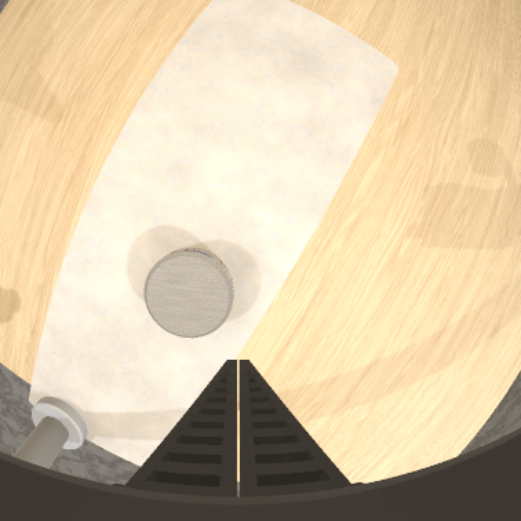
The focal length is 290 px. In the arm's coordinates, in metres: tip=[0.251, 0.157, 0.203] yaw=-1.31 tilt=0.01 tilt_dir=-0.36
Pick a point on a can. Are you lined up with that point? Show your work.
Can: at (189, 292)
Going straight down, the gripper lands at: (236, 270)
Gap right in the image ≈ -0.042 m
Gap up in the image ≈ -0.014 m
Image right, in the arm's axes = (cos(yaw), sin(yaw)) = (cos(-1.31), sin(-1.31)) = (0.258, -0.966)
Image up, in the arm's axes = (-sin(yaw), cos(yaw)) = (0.966, 0.258)
Move = gap right × image right + gap up × image up = -0.042 × (0.258, -0.966) + (-0.014) × (0.966, 0.258) = (-0.024, 0.037) m
Goal = tip + move = (0.251, 0.157) + (-0.024, 0.037) = (0.227, 0.194) m
Length of the move = √((-0.024)² + 0.037²) = 0.044 m
Lined up (within 0.02 m)? 0.044 ≥ 0.02, so no
